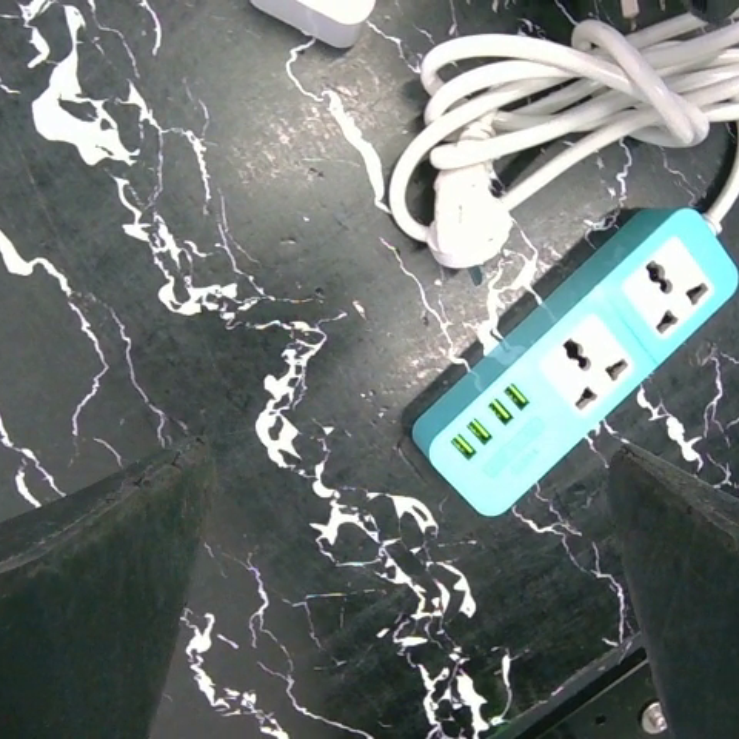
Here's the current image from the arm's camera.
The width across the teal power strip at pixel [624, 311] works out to 6 cm.
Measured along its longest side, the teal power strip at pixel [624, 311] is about 16 cm.
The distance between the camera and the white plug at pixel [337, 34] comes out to 26 cm.
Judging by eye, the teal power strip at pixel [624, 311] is 29 cm from the camera.
